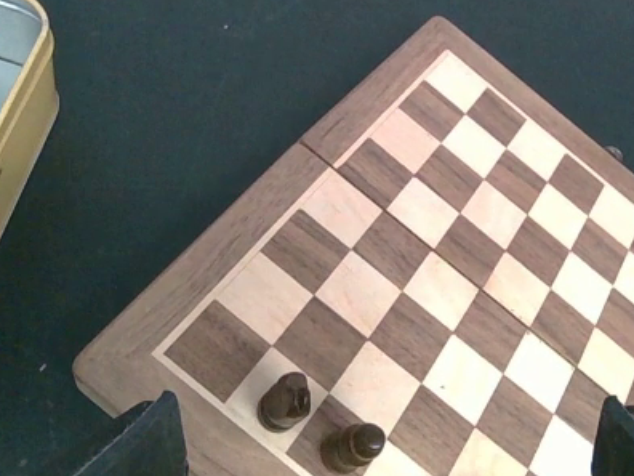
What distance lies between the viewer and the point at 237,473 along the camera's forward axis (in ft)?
0.791

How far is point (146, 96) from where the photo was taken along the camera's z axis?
0.326m

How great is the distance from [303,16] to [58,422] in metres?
0.255

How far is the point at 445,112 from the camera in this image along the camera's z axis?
345 millimetres

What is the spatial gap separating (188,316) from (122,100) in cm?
12.5

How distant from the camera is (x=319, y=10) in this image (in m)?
0.385

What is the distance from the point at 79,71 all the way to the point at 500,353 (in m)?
0.247

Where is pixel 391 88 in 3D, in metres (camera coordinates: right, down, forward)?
(0.041, -0.082, 0.341)

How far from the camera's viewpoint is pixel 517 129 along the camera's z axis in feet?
1.170

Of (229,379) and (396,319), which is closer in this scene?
(229,379)

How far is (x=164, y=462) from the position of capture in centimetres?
9.1

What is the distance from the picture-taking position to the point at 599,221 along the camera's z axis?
0.344 meters

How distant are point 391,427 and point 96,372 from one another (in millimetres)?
117

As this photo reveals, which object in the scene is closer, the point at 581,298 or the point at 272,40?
the point at 581,298

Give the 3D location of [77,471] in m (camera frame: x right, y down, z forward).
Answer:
(-0.026, 0.025, 0.072)

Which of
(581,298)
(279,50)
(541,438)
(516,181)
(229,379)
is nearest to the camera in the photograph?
(229,379)

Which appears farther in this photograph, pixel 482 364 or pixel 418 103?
pixel 418 103

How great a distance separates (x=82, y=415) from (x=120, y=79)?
164 mm

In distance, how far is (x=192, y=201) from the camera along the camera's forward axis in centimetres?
30.9

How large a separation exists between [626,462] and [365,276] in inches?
8.31

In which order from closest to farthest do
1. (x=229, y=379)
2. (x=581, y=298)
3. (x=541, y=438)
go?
(x=229, y=379), (x=541, y=438), (x=581, y=298)

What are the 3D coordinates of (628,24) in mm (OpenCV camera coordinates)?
(251, -172, 477)

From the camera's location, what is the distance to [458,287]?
0.983 ft
